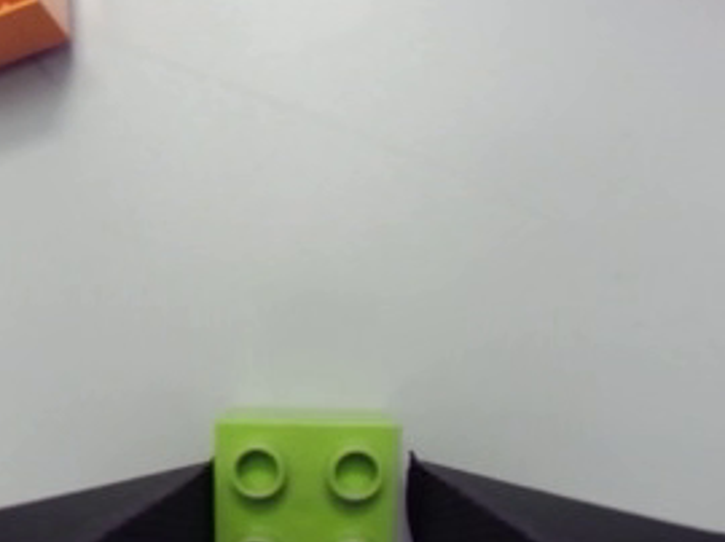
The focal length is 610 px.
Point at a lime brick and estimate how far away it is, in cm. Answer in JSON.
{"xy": [304, 462], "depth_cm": 10.4}
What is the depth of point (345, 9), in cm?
12.3
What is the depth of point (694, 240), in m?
0.120
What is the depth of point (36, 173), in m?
0.121
